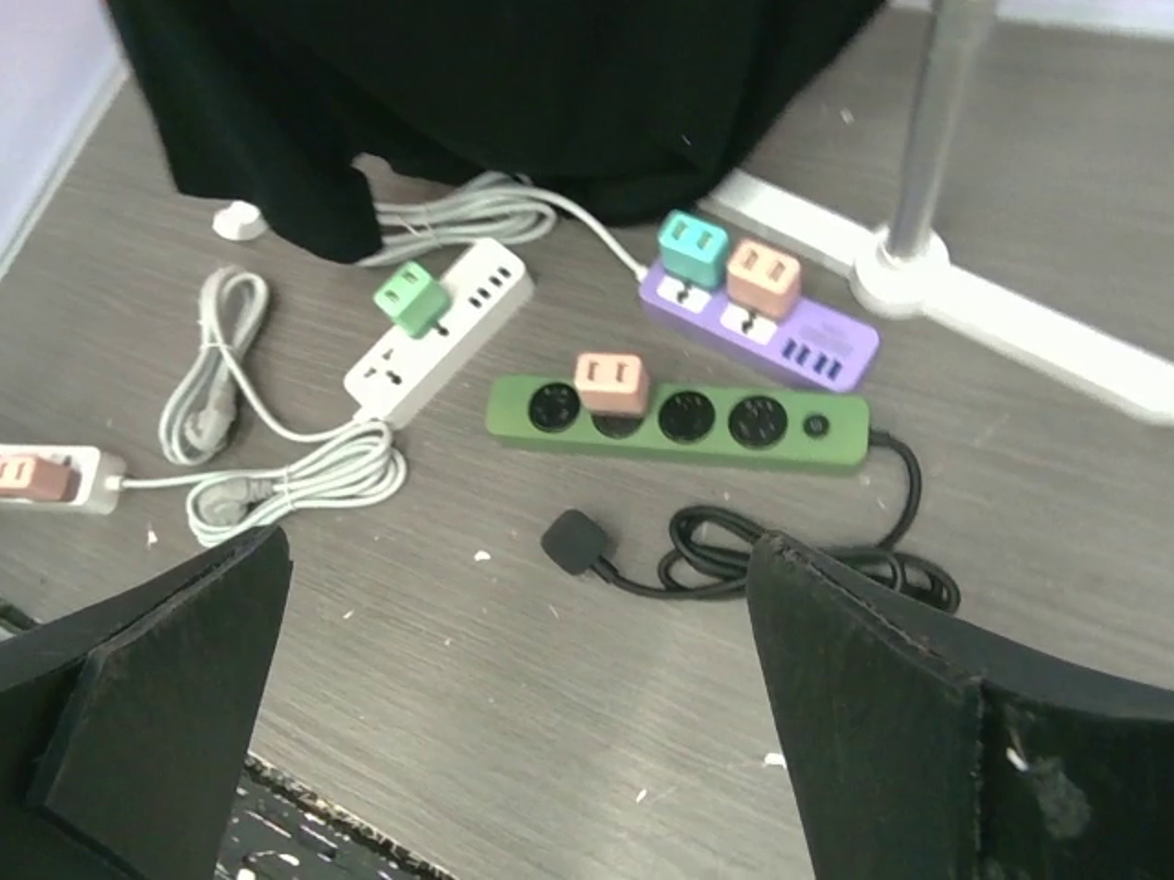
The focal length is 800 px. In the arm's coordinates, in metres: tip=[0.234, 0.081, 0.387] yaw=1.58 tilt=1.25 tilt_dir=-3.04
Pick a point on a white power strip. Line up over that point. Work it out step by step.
White power strip: at (404, 367)
Where the gripper would land: (676, 686)
Gap right in the picture: about -0.179 m
Gap up in the picture: about 0.225 m
Picture right, in the arm's axes = (cos(yaw), sin(yaw)) = (cos(1.58), sin(1.58)) = (-0.009, 1.000)
Picture up, in the arm's axes = (-sin(yaw), cos(yaw)) = (-1.000, -0.009)
Move = gap right * picture right + gap up * picture up = -0.179 * (-0.009, 1.000) + 0.225 * (-1.000, -0.009) = (-0.223, -0.181) m
Target = tip + move = (0.234, 0.081) + (-0.223, -0.181) = (0.011, -0.100) m
Distance to move = sqrt((-0.223)^2 + (-0.181)^2) = 0.287 m
Lined up before moving (within 0.02 m)? 0.287 >= 0.02, so no
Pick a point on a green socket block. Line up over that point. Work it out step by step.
Green socket block: at (778, 429)
Where the gripper would land: (676, 686)
Gap right in the picture: about 0.075 m
Gap up in the picture: about 0.150 m
Picture right, in the arm's axes = (cos(yaw), sin(yaw)) = (cos(1.58), sin(1.58)) = (-0.009, 1.000)
Picture up, in the arm's axes = (-sin(yaw), cos(yaw)) = (-1.000, -0.009)
Move = gap right * picture right + gap up * picture up = 0.075 * (-0.009, 1.000) + 0.150 * (-1.000, -0.009) = (-0.151, 0.074) m
Target = tip + move = (0.234, 0.081) + (-0.151, 0.074) = (0.083, 0.155) m
Distance to move = sqrt((-0.151)^2 + 0.074^2) = 0.168 m
Lined up before moving (within 0.02 m)? 0.168 >= 0.02, so no
